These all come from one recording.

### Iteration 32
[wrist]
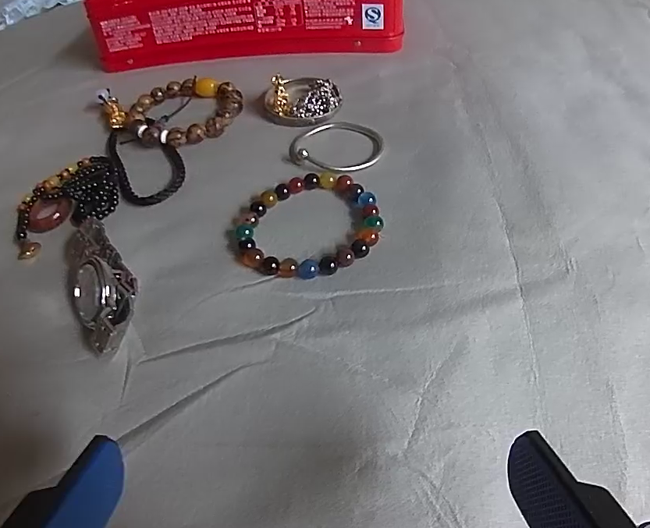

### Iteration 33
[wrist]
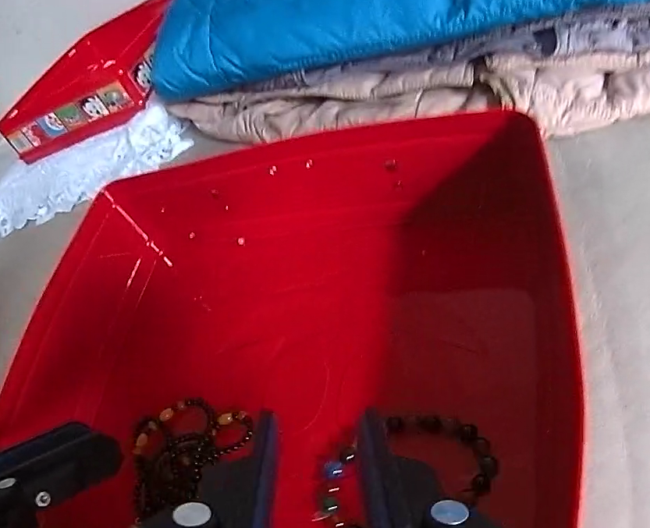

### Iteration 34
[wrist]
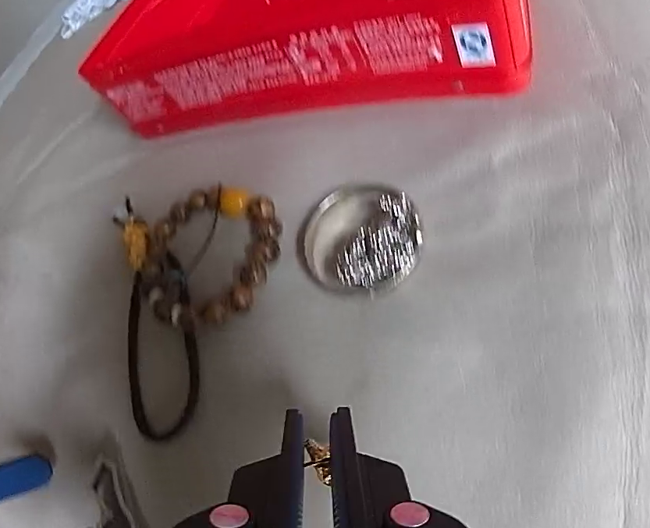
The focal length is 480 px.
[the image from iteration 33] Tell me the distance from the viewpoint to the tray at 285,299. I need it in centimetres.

25.6 cm

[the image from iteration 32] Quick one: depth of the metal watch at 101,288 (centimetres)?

17.5 cm

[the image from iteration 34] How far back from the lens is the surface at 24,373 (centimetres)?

24.2 cm

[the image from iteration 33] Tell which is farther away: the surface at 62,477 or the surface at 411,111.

the surface at 411,111

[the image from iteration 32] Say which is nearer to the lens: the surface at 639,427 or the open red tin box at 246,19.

the surface at 639,427

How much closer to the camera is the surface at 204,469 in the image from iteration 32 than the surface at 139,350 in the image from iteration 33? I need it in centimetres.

12.7 cm

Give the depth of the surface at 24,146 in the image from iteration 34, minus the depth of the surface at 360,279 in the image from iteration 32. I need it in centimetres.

22.3 cm

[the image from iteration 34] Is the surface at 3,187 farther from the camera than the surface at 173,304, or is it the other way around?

the surface at 3,187

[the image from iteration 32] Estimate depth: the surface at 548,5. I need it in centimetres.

41.1 cm

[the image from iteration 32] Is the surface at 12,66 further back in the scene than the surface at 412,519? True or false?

true

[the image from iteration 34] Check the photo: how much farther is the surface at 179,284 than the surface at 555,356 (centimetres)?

6.9 cm

